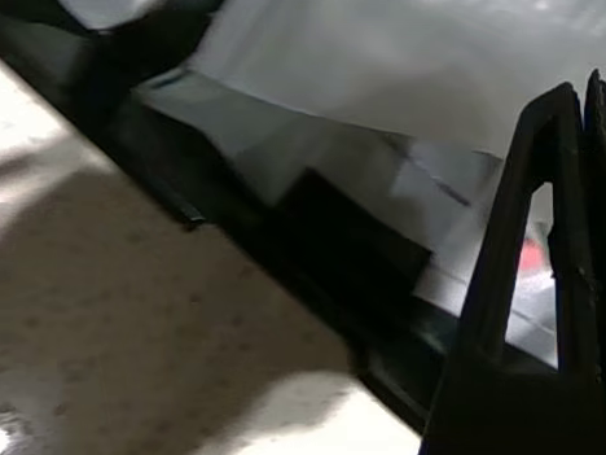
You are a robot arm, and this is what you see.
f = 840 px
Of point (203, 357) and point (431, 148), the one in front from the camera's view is point (431, 148).
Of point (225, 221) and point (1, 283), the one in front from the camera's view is point (225, 221).
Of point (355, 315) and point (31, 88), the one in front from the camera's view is point (31, 88).
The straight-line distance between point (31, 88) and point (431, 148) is 78 millimetres.
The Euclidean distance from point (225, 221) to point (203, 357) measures 70 millimetres.
